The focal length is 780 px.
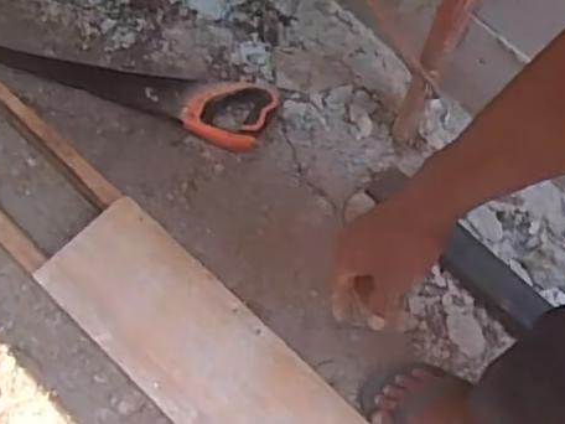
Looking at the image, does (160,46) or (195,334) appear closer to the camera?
(195,334)

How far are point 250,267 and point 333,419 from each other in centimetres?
26.5

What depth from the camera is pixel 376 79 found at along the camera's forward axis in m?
1.306

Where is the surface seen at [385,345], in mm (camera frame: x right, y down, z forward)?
(152, 195, 1142)

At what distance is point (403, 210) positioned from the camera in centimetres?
52.7

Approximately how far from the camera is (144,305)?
3.363 feet

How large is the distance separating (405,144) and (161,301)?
1.702ft

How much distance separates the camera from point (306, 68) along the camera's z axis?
4.287 feet

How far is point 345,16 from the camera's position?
1291mm

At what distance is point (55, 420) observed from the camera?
1041mm

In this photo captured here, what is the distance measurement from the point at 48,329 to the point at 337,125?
0.560 metres

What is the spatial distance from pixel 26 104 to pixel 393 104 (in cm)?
59.2

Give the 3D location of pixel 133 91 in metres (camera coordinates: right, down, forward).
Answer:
(-0.231, -0.187, 1.205)

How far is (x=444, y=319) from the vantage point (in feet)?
3.812

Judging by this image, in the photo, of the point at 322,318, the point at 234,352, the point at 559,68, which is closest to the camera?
the point at 559,68

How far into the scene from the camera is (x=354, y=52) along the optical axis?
1292mm

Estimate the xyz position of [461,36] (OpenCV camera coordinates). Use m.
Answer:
(0.249, -0.244, 1.082)

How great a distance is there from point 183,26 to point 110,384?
0.595 m

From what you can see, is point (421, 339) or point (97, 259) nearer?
point (97, 259)

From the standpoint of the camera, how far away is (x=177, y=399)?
1.001 metres

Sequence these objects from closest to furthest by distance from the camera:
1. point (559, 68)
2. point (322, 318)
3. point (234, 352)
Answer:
point (559, 68)
point (234, 352)
point (322, 318)

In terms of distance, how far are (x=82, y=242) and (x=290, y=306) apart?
1.011ft
